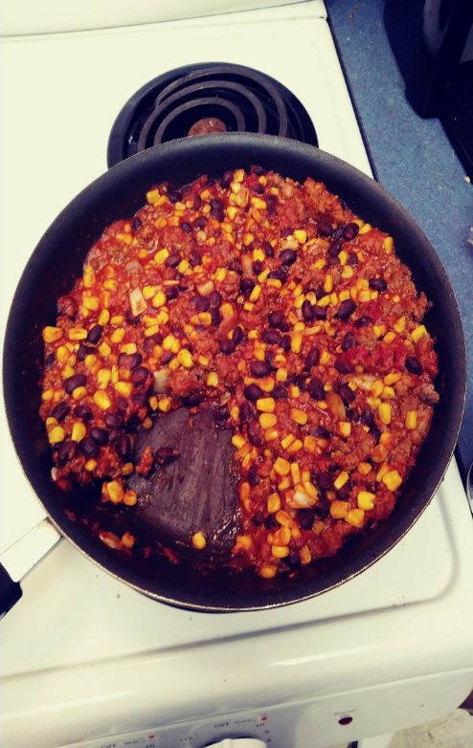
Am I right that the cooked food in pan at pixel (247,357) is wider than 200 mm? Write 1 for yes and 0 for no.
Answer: 1
